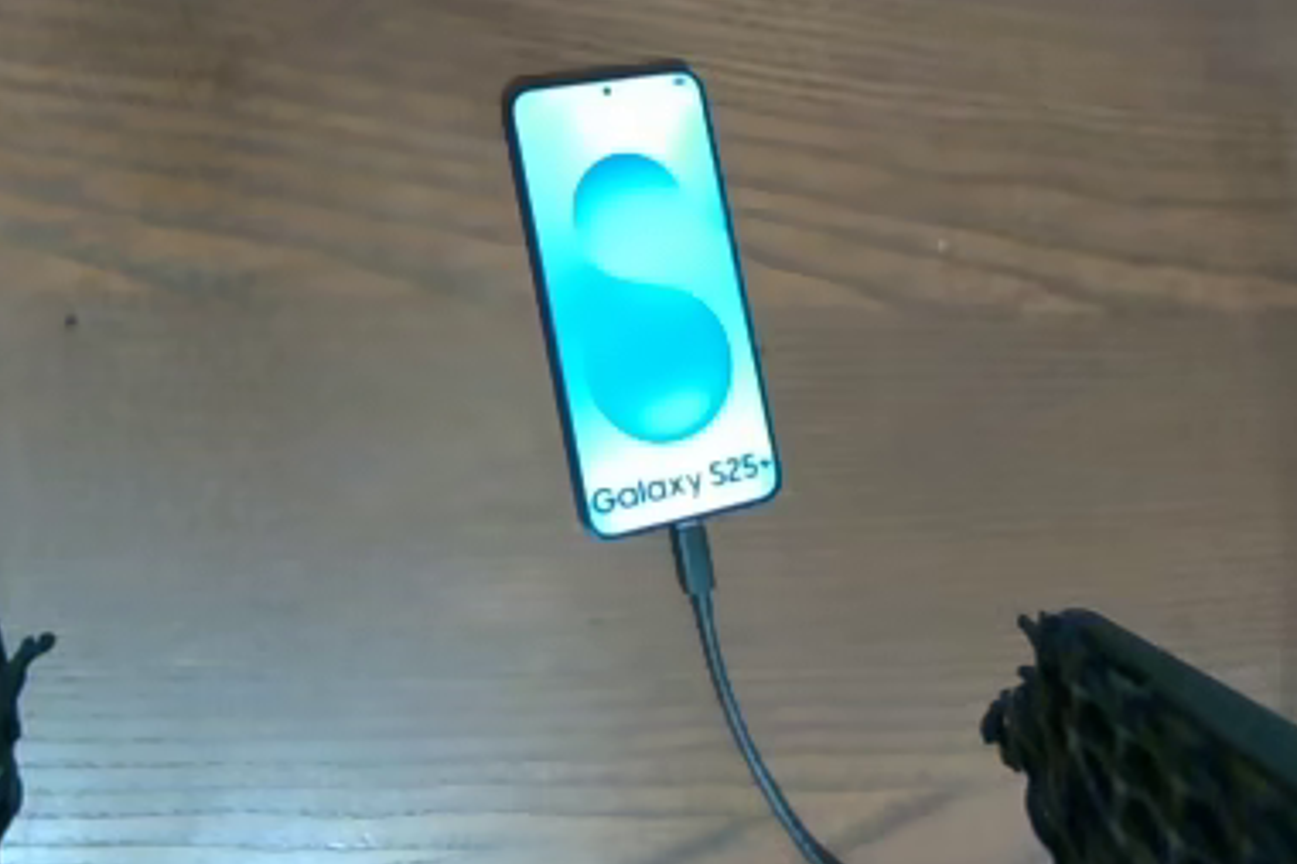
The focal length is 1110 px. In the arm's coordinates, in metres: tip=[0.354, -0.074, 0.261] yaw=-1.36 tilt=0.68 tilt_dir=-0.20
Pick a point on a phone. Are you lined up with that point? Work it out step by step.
Phone: at (612, 128)
Where the gripper would land if lowered straight down: (240, 516)
Offset right in the picture ~ 0.120 m
Offset up in the picture ~ 0.134 m
Picture right, in the arm's axes = (cos(yaw), sin(yaw)) = (cos(-1.36), sin(-1.36)) = (0.209, -0.978)
Picture up, in the arm's axes = (-sin(yaw), cos(yaw)) = (0.978, 0.209)
Move = offset right * picture right + offset up * picture up = 0.120 * (0.209, -0.978) + 0.134 * (0.978, 0.209) = (0.156, -0.089) m
Goal = tip + move = (0.354, -0.074) + (0.156, -0.089) = (0.510, -0.163) m
Distance to move = sqrt(0.156**2 + (-0.089)**2) = 0.180 m
Lined up (within 0.02 m)? 0.180 >= 0.02, so no
